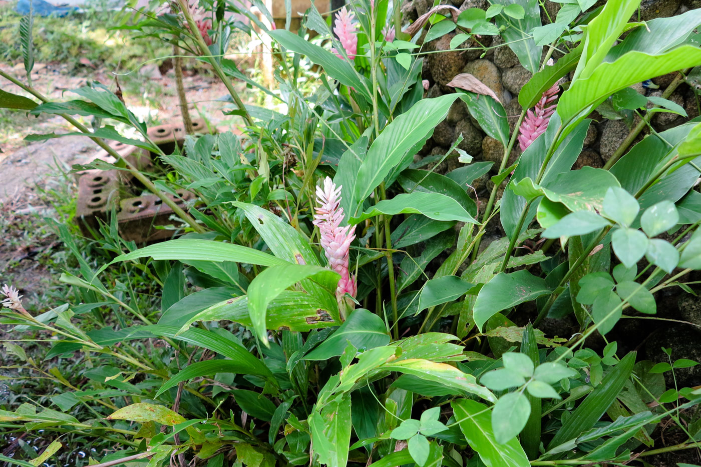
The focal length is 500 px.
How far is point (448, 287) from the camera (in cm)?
84.4
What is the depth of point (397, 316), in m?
0.999
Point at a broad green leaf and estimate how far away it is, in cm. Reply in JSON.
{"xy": [200, 253], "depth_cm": 66.4}
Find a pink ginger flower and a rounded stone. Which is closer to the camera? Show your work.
Pink ginger flower: at (336, 236), depth ≈ 77.1 cm
Rounded stone: at (444, 59), depth ≈ 111.1 cm
Compare the depths: 77.1 < 111.1
Closer to the camera: pink ginger flower
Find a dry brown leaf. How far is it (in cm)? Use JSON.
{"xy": [471, 85], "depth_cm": 97.0}
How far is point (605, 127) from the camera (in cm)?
94.3
